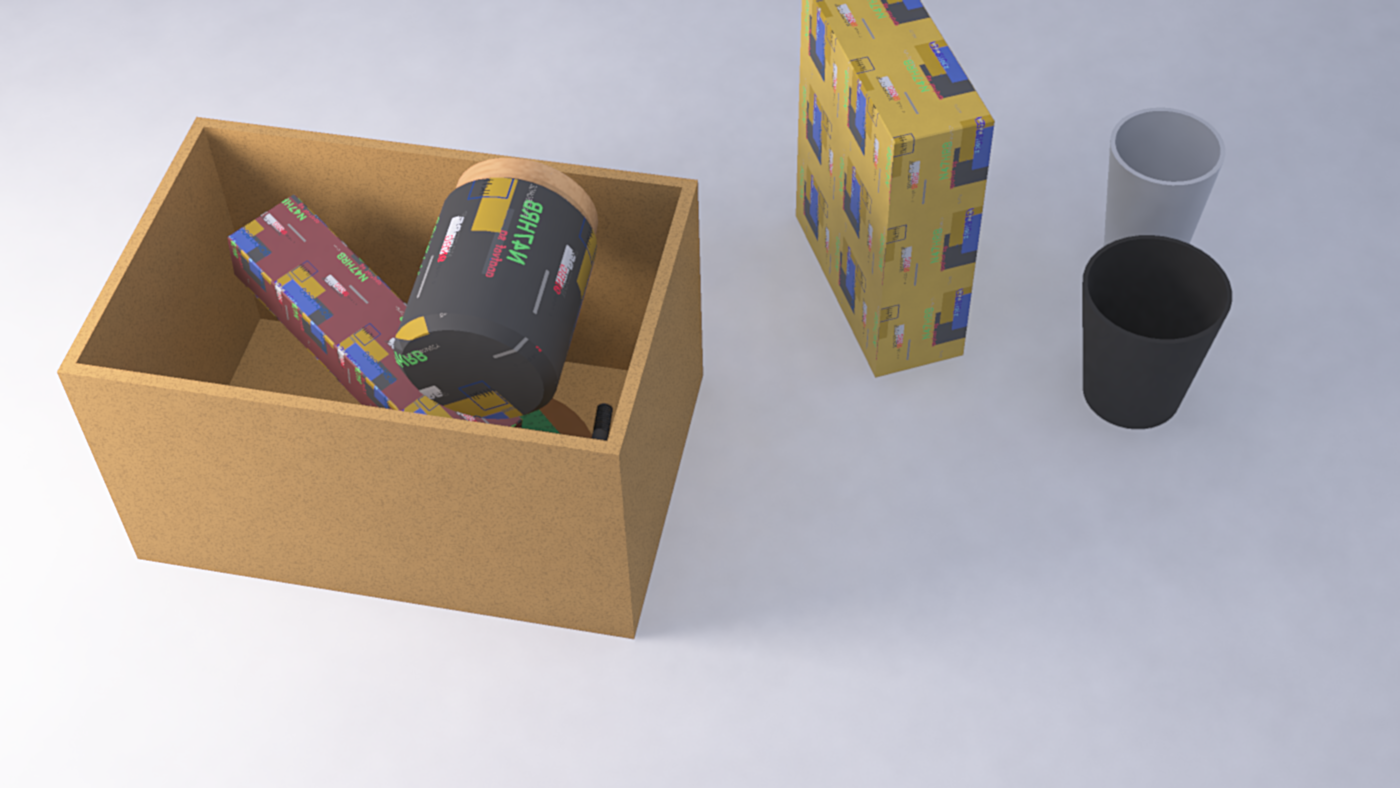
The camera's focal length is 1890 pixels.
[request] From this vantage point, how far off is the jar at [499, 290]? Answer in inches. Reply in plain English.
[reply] It's 38.2 inches away.
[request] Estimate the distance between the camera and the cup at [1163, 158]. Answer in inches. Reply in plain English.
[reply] 47.7 inches or so.
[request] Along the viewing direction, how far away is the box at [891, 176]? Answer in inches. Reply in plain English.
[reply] Depth: 41.5 inches.
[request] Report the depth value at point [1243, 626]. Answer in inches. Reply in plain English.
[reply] Approximately 42.0 inches.
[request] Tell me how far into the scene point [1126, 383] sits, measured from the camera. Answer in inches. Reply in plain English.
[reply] The depth is 44.1 inches.
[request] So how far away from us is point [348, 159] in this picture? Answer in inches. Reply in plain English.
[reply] About 43.1 inches from the camera.
